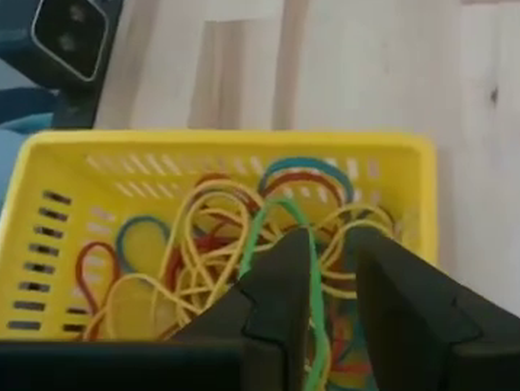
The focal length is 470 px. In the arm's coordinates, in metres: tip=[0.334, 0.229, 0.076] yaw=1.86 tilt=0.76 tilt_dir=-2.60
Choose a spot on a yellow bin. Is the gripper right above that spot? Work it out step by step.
Yellow bin: at (214, 154)
Where the gripper would land: (363, 288)
Gap right in the image ≈ -0.047 m
Gap up in the image ≈ 0.042 m
Image right, in the arm's axes = (cos(yaw), sin(yaw)) = (cos(1.86), sin(1.86)) = (-0.285, 0.958)
Image up, in the arm's axes = (-sin(yaw), cos(yaw)) = (-0.958, -0.285)
Move = gap right × image right + gap up × image up = -0.047 × (-0.285, 0.958) + 0.042 × (-0.958, -0.285) = (-0.027, -0.057) m
Target = tip + move = (0.334, 0.229) + (-0.027, -0.057) = (0.307, 0.172) m
Length of the move = √((-0.027)² + (-0.057)²) = 0.063 m
Lined up (within 0.02 m)? 0.063 ≥ 0.02, so no
